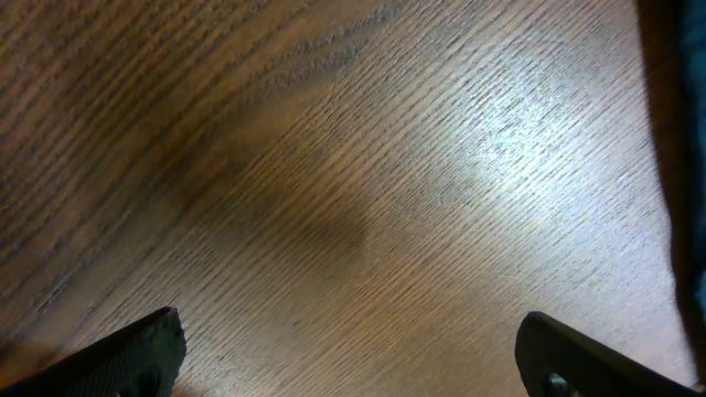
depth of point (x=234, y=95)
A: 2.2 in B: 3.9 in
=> B
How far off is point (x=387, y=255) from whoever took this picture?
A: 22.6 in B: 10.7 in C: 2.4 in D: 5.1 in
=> D
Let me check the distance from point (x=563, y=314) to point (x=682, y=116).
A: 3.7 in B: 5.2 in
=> A
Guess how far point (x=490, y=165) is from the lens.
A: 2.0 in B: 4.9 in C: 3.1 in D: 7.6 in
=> B
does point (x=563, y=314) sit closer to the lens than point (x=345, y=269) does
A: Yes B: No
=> B
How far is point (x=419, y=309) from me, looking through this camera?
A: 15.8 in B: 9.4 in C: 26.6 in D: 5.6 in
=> D
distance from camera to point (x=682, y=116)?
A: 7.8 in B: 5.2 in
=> B
